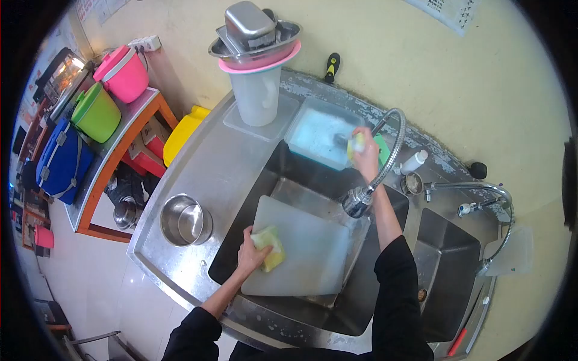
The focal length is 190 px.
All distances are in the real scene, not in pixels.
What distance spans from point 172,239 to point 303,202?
53.4 cm

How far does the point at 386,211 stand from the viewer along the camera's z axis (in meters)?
0.37

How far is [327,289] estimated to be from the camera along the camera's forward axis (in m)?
0.62

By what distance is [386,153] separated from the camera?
540mm

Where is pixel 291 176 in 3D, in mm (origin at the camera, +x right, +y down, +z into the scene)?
(-11, -26, 783)

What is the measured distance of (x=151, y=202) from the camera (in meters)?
0.42

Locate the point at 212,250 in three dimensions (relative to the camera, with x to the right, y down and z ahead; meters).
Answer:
(-0.208, 0.172, 0.419)

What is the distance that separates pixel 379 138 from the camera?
54.2cm

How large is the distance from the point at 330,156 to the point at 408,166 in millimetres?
257

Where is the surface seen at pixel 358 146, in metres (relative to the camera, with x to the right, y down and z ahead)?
(0.147, -0.084, 0.402)

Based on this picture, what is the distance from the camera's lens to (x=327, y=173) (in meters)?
0.68

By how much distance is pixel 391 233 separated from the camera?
1.156 ft

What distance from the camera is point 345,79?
1.555ft

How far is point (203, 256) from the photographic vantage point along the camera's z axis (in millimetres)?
408
